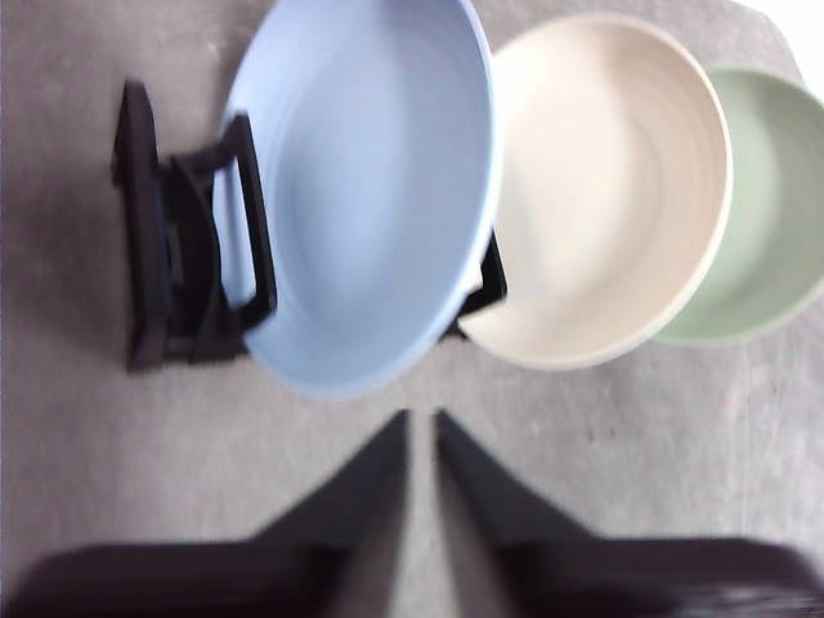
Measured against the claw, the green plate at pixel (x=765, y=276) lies right.
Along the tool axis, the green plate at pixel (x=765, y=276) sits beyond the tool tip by 28 centimetres.
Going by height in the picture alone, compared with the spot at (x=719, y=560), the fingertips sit higher.
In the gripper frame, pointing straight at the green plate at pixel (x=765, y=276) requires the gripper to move down.
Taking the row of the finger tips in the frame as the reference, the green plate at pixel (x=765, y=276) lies above it.
